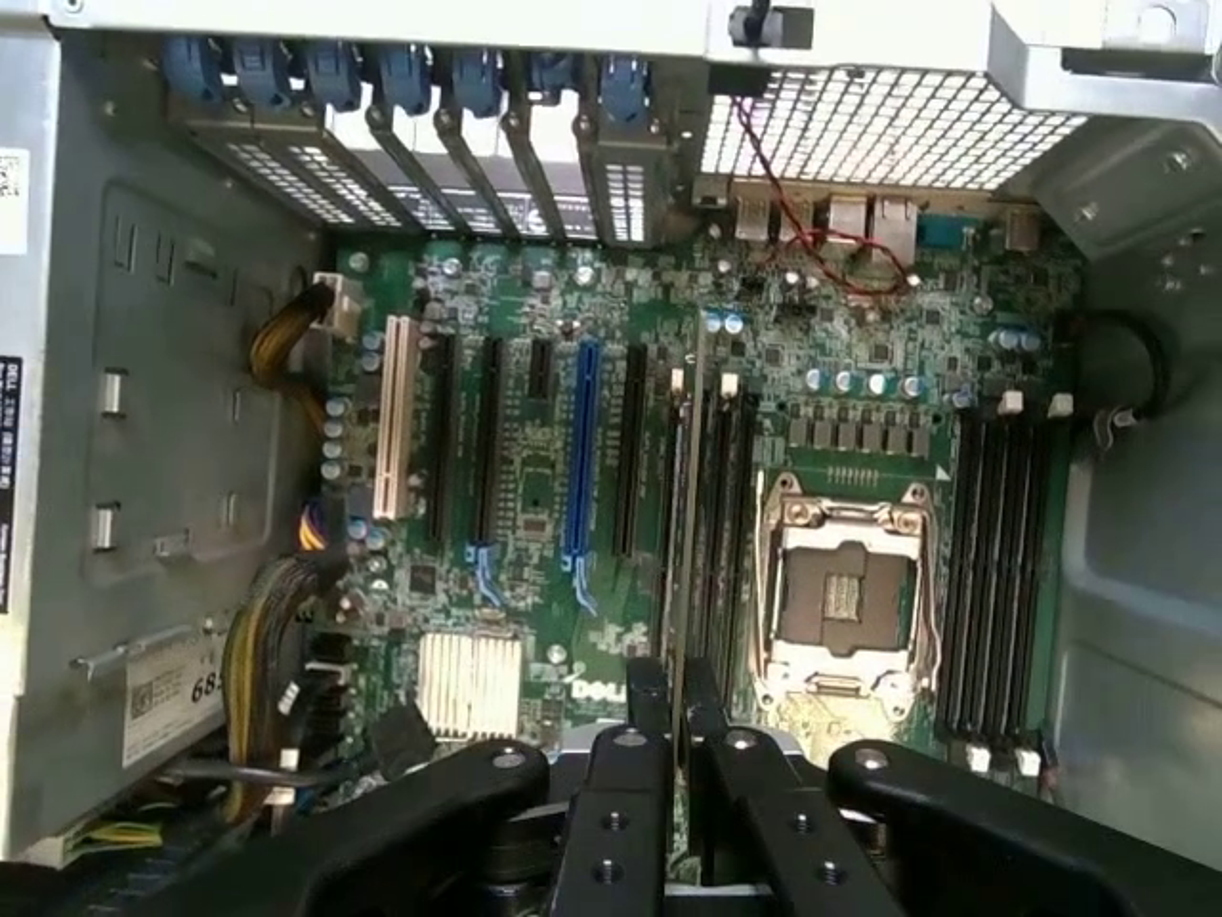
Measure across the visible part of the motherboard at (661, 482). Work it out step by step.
Physical size ~ 31.7 cm
Edge pixels: (320, 476), (1061, 491)
Size in the image = sqrt((1061 - 320)**2 + (491 - 476)**2) = 741 px
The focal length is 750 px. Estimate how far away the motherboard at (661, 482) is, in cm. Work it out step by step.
Depth = focal length * physical size / size in the image = 750 * 31.7 / 741 = 32.1 cm
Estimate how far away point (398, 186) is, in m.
0.268
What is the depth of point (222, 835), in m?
0.273
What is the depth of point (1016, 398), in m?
0.300
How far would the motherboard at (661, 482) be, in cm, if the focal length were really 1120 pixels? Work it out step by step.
Depth = focal length * physical size / size in the image = 1120 * 31.7 / 741 = 47.9 cm
